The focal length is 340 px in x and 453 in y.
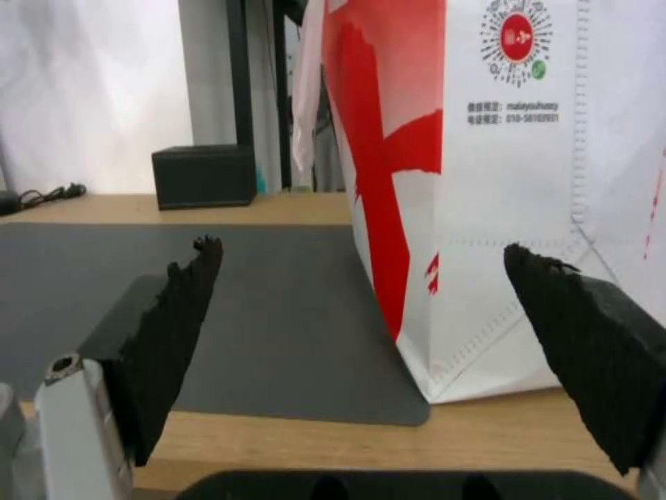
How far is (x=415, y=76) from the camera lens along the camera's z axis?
0.23 m

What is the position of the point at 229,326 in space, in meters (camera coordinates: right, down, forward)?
(-0.111, 0.062, 0.362)

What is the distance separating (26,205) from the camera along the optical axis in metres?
0.79

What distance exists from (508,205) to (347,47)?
0.488 ft

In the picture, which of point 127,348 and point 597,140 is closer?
point 127,348

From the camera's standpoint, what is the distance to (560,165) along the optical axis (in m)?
0.22

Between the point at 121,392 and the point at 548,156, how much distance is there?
25.0 centimetres

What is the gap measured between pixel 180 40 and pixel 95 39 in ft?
0.72

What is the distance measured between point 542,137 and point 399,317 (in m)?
0.14

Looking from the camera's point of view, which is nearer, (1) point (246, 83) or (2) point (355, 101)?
(2) point (355, 101)

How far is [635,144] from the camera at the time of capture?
22.1cm

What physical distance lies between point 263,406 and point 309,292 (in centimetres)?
15.9

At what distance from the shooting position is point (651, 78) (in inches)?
8.51

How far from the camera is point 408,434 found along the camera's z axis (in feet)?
0.81

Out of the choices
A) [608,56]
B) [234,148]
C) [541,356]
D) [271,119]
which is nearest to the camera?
[608,56]

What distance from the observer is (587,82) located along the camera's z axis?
21.6 cm

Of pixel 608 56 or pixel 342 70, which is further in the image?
pixel 342 70

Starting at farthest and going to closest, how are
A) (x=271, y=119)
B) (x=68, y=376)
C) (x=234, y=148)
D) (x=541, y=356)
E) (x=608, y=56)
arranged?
(x=271, y=119)
(x=234, y=148)
(x=541, y=356)
(x=608, y=56)
(x=68, y=376)

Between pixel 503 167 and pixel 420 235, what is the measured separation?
63mm

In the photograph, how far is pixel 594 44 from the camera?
0.701 feet

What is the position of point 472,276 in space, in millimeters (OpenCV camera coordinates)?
(98, 15, 236)

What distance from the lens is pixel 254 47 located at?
1.31 meters

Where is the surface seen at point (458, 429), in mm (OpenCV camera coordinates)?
(93, 101, 248)
